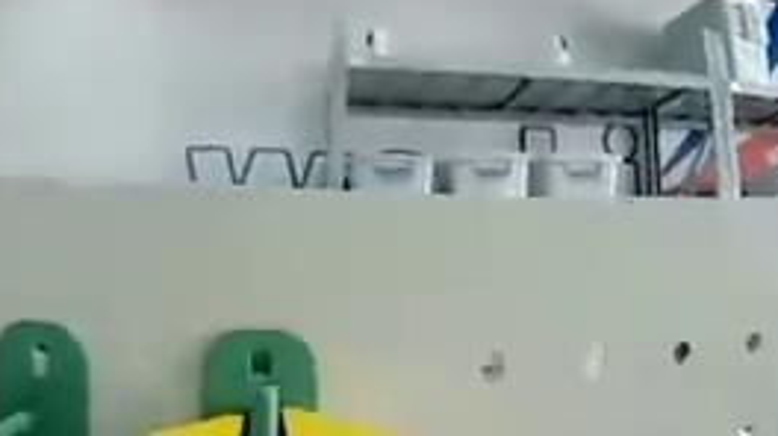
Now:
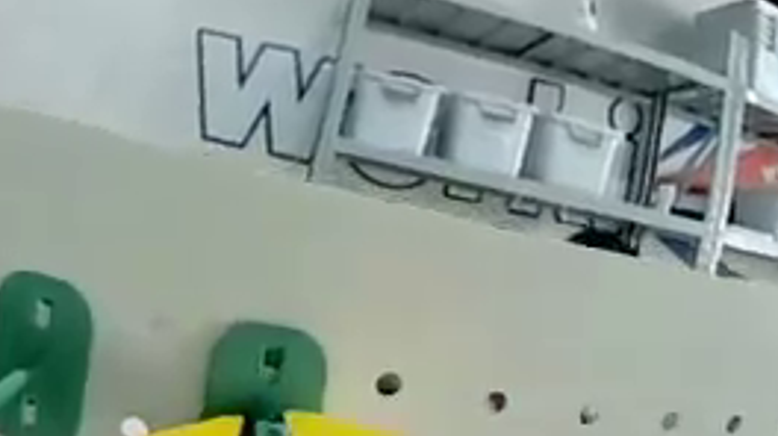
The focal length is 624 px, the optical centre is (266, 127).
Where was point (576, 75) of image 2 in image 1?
[563, 113]
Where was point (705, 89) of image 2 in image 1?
[690, 93]
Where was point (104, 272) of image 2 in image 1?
[95, 309]
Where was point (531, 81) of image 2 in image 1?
[520, 130]
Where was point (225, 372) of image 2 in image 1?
[217, 385]
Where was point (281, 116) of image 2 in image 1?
hidden
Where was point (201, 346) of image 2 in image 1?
[193, 363]
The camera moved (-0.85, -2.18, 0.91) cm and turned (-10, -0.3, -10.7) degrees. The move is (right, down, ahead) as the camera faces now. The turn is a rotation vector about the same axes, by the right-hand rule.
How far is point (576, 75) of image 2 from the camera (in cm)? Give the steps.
In image 1: (563, 113)
Lens distortion: too large to triangulate
Estimated depth ≈ 247.7 cm
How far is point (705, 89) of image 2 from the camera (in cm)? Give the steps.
In image 1: (690, 93)
Lens distortion: too large to triangulate
Estimated depth ≈ 210.4 cm
